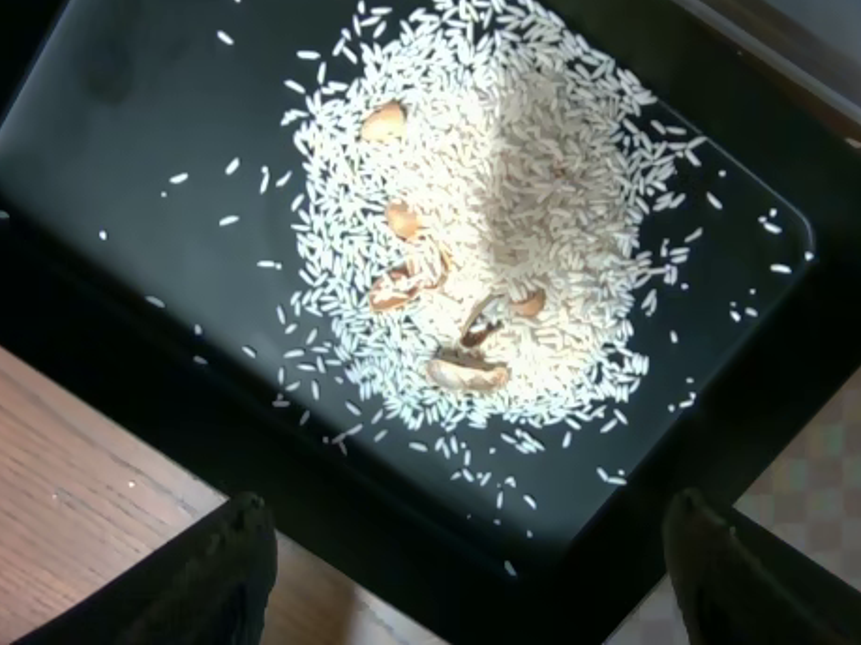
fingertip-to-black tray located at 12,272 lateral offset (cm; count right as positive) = -15
